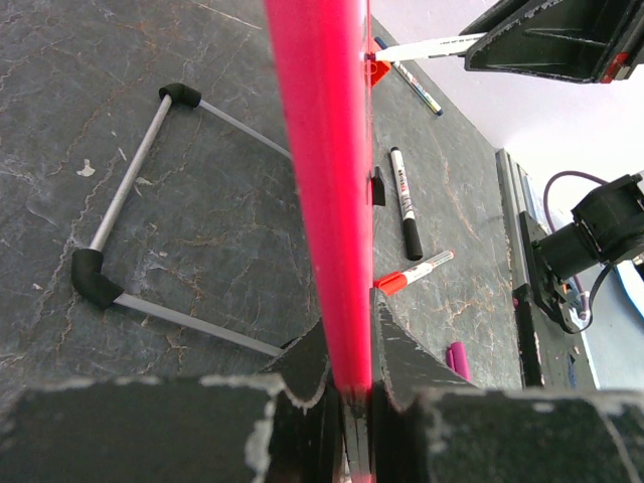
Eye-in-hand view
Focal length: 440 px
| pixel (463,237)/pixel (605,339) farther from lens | Pixel (605,339). |
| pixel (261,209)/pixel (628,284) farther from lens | Pixel (628,284). |
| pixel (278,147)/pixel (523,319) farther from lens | Pixel (523,319). |
